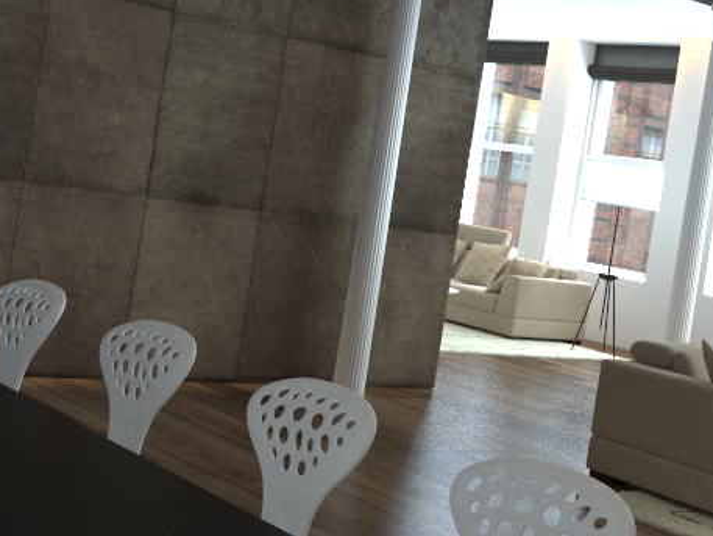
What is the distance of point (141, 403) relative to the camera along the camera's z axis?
3540 millimetres

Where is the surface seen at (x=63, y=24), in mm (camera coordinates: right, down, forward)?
(-1495, -1240, 6997)

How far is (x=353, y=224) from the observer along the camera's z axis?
8348 millimetres

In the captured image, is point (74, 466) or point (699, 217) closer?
point (74, 466)

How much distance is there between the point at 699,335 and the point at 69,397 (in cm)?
743

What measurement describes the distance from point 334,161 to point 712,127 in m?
3.18

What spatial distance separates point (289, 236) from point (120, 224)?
43.6 inches

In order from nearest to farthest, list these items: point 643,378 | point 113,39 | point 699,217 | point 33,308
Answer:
point 33,308, point 643,378, point 113,39, point 699,217

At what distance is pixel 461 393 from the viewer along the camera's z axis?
896 centimetres

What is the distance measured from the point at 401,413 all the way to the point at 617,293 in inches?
241

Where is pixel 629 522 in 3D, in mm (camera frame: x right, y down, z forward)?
(457, 424, 2340)

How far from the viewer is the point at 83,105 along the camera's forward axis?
7137 millimetres

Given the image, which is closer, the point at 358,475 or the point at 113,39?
the point at 358,475

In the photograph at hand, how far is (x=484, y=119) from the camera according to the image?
15662mm

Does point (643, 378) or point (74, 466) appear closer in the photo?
point (74, 466)

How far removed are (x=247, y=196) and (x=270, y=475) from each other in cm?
487

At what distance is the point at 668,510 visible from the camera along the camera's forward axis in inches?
246

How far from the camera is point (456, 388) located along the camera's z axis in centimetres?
913

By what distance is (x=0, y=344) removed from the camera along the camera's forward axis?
4.17 metres

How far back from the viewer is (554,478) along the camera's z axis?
249cm

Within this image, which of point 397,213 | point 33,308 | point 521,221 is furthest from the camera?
point 521,221

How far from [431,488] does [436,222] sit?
298 centimetres

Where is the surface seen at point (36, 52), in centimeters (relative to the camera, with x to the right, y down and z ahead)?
(-161, -109, 694)
